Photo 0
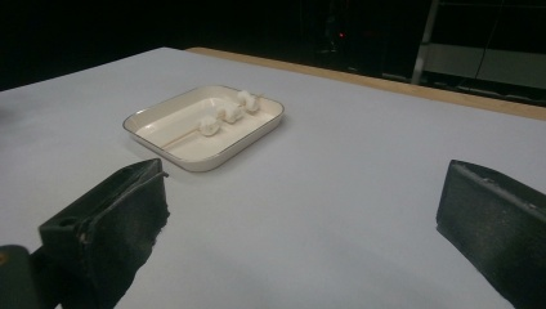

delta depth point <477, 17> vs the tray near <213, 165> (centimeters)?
Close to 103 centimeters.
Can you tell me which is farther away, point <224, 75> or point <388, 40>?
point <388, 40>
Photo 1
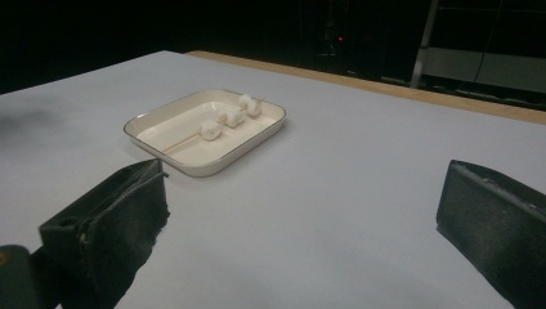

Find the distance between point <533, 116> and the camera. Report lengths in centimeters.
Looks like 37 centimeters.
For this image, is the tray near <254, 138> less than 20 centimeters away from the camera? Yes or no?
No
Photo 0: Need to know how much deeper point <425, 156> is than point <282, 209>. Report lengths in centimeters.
Around 5 centimeters, I think.
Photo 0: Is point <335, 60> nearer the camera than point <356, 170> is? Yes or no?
No
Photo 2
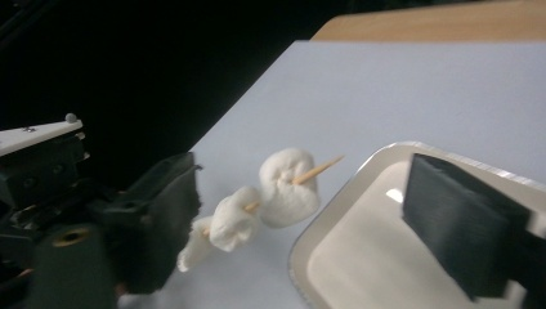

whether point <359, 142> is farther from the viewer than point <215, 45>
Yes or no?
No
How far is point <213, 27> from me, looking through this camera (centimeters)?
Estimated at 92 centimeters.
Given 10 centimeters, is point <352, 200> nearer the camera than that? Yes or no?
No
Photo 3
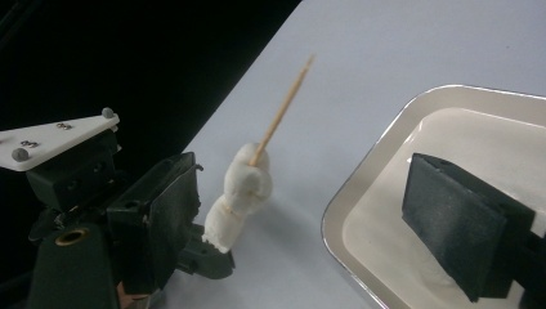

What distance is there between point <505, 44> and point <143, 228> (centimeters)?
Looks like 27 centimeters.
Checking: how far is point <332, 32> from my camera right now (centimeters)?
38 centimeters from the camera.
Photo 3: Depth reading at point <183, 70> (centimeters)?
Roughly 92 centimeters.
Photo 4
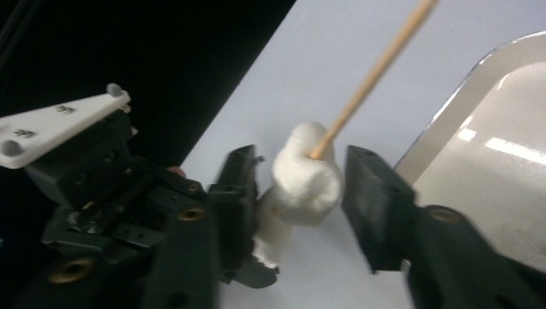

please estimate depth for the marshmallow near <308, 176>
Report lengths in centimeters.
It's 9 centimeters away.
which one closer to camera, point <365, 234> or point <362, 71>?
Point <365, 234> is the nearer one.
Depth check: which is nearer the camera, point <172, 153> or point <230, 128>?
Point <230, 128> is closer.
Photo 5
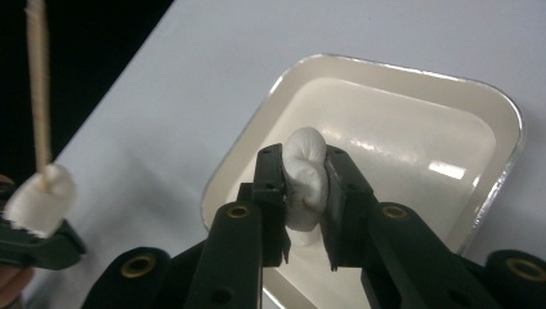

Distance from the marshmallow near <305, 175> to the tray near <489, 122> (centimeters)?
Looks like 12 centimeters.
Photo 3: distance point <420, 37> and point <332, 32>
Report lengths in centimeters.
13 centimeters
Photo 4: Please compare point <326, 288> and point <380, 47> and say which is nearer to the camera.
Point <326, 288>.
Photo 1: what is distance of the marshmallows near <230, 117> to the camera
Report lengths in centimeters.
Maybe 36 centimeters.
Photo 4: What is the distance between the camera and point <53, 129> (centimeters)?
11 centimeters from the camera.
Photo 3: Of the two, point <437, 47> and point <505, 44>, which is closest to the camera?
That would be point <505, 44>.
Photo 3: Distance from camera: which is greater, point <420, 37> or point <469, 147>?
It would be point <420, 37>.
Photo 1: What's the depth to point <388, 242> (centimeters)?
20 centimeters from the camera.
